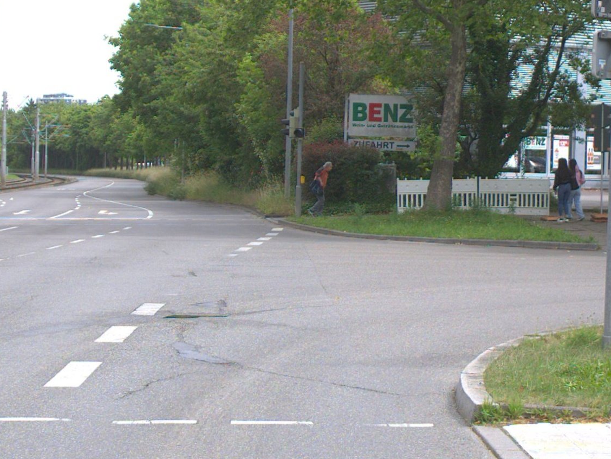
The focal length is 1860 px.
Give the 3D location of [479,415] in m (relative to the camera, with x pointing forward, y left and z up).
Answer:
(11.33, -1.06, -1.12)

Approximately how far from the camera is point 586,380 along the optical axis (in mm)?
12294

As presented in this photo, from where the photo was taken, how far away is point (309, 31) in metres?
57.9

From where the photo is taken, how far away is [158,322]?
1775cm

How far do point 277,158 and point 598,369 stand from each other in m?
57.1

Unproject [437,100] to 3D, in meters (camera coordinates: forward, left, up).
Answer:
(55.16, -3.92, 3.79)

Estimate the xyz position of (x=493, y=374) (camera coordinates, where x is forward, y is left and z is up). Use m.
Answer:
(12.70, -1.28, -0.98)

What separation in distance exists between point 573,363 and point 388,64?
40.0m

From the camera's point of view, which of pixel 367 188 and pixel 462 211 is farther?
pixel 367 188

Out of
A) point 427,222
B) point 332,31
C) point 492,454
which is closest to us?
point 492,454

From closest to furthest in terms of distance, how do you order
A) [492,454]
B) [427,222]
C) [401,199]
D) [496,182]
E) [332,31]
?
[492,454]
[427,222]
[496,182]
[401,199]
[332,31]

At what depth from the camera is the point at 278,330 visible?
56.7ft

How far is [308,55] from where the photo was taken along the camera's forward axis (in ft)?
189

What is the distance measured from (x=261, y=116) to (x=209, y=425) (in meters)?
51.9

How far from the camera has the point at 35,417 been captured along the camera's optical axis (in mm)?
11314

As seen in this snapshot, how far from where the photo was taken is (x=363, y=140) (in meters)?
55.1

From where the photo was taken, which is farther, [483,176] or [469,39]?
[483,176]

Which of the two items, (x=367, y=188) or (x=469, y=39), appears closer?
(x=469, y=39)

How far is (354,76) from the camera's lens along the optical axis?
5946 cm

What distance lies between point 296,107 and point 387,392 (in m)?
47.1

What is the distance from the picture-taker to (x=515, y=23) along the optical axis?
5060cm

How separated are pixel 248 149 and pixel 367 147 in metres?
21.5

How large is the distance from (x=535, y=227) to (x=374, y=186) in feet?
44.4
